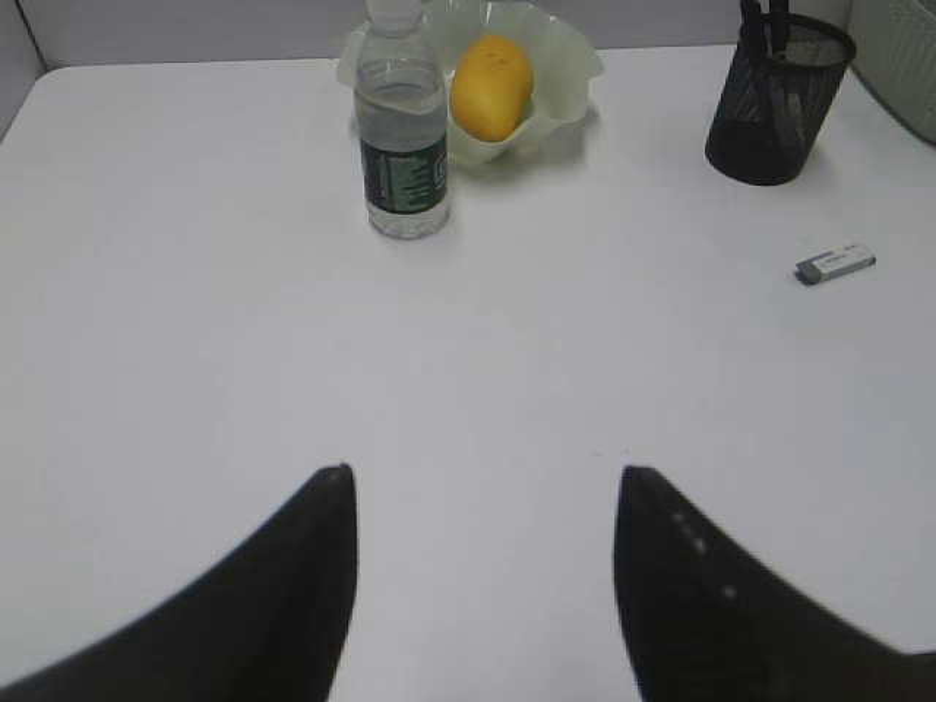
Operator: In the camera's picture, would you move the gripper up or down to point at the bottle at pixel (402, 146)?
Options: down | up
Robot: up
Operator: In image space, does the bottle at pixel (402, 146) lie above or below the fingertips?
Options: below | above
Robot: above
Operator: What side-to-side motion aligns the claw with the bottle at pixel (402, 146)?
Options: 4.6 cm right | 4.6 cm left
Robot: 4.6 cm left
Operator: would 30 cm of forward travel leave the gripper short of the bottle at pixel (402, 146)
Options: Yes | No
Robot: Yes
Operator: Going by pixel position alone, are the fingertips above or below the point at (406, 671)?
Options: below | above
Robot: above
